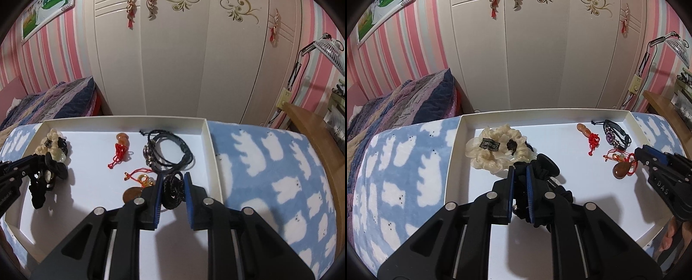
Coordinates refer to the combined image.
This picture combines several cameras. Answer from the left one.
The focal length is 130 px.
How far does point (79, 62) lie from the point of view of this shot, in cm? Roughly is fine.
about 112 cm

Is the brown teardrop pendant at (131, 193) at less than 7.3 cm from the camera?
no

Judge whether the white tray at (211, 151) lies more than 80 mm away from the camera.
yes

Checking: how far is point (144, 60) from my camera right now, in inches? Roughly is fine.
about 28 in

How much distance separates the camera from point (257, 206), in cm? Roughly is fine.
about 13 cm

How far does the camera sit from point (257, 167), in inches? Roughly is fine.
about 7 in

